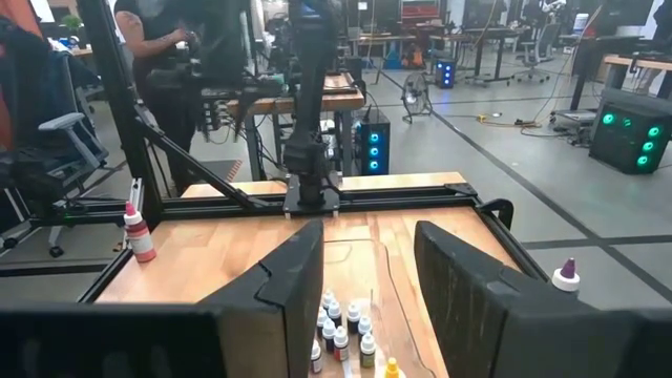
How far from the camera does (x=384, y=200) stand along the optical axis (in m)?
0.80

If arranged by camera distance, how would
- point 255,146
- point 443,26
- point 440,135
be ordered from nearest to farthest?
point 255,146 → point 440,135 → point 443,26

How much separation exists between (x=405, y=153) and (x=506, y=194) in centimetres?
113.6

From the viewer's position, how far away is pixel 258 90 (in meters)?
0.54

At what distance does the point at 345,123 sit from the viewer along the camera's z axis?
2242mm

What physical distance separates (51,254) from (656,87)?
5.40 metres

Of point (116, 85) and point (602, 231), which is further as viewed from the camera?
point (602, 231)

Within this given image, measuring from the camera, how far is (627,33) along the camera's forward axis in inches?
137.99

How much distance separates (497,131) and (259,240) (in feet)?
13.79

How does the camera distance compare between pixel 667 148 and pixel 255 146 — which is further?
pixel 667 148

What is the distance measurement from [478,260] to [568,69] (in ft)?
20.47

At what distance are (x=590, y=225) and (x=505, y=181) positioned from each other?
762 millimetres

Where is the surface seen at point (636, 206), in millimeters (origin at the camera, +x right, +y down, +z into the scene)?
(2227, 137, 2471)

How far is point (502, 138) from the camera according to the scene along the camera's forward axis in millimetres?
3981

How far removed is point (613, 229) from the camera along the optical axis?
7.279 feet

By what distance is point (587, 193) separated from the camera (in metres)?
2.67

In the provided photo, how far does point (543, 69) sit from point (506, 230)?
596.0 centimetres

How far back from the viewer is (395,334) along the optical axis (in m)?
0.47

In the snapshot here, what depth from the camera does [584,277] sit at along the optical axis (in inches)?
71.17

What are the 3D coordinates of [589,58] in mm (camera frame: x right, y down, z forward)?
(3064, -1551, 4027)

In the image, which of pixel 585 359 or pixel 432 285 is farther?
pixel 432 285

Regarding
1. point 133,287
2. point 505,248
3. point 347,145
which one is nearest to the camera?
point 133,287

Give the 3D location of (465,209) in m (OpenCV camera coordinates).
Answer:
(0.299, 0.049, 0.771)
